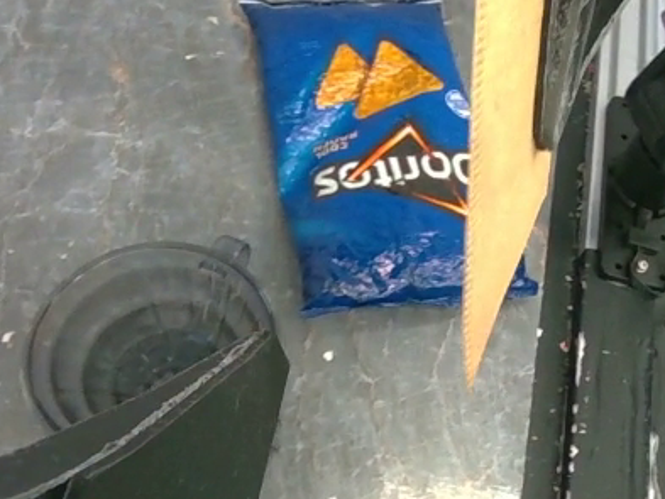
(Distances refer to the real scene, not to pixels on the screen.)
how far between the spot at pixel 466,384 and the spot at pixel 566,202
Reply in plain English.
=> Around 199 millimeters.
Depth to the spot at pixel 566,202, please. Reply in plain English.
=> Its depth is about 614 millimeters.
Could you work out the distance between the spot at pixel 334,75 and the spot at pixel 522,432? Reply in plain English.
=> 317 millimeters or so.
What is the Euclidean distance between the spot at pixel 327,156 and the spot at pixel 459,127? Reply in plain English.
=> Around 108 millimeters.
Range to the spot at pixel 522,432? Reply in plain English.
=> The spot at pixel 522,432 sits about 506 millimeters away.
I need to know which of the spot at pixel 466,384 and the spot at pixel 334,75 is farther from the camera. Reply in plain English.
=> The spot at pixel 334,75 is deeper.
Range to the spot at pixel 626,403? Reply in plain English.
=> Maybe 518 millimeters.
